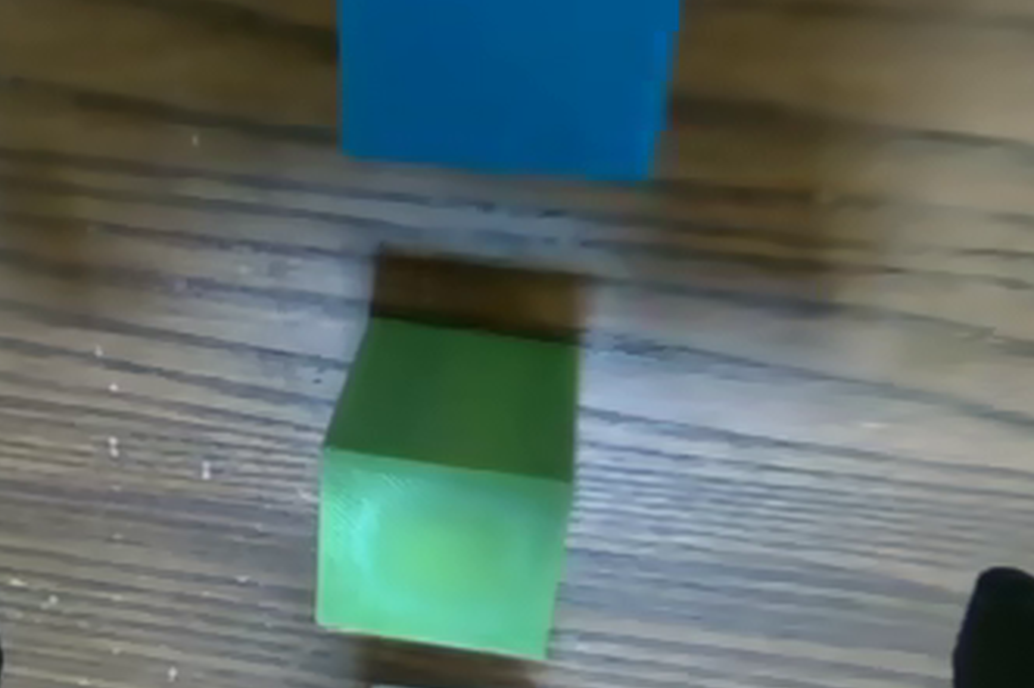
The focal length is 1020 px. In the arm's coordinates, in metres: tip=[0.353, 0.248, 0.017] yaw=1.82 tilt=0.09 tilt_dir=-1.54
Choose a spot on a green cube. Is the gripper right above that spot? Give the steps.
Green cube: pixel (450, 459)
Where the gripper would land: (485, 567)
Gap right in the image ≈ -0.004 m
Gap up in the image ≈ 0.011 m
Image right, in the arm's axes = (cos(yaw), sin(yaw)) = (cos(1.82), sin(1.82)) = (-0.247, 0.969)
Image up, in the arm's axes = (-sin(yaw), cos(yaw)) = (-0.969, -0.247)
Move = gap right × image right + gap up × image up = -0.004 × (-0.247, 0.969) + 0.011 × (-0.969, -0.247) = (-0.010, -0.007) m
Goal = tip + move = (0.353, 0.248) + (-0.010, -0.007) = (0.343, 0.241) m
Distance to move = √((-0.010)² + (-0.007)²) = 0.012 m
Lined up (within 0.02 m)? 0.012 < 0.02, so yes
